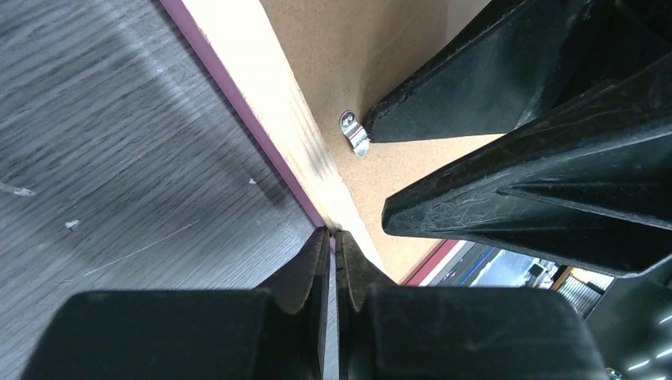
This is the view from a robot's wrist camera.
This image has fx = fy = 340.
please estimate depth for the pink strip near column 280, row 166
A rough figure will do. 13 cm.
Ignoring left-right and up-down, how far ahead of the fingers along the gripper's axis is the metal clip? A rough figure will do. 3 cm.
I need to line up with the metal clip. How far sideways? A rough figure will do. 1 cm to the right.
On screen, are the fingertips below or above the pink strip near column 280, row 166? Below.
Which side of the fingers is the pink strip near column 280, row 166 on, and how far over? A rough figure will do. 2 cm to the left.
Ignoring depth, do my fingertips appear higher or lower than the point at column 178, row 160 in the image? Lower.
